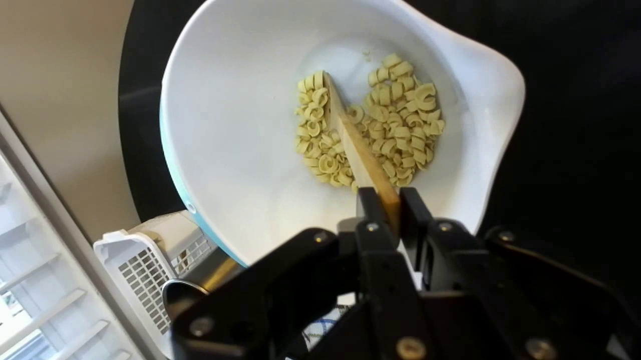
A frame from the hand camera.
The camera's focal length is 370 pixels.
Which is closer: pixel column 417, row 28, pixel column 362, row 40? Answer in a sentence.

Pixel column 417, row 28 sits closer.

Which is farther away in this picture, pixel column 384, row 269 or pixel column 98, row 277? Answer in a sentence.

Pixel column 98, row 277 sits farther back.

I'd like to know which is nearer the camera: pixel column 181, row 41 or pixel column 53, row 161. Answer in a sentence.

It's pixel column 181, row 41.

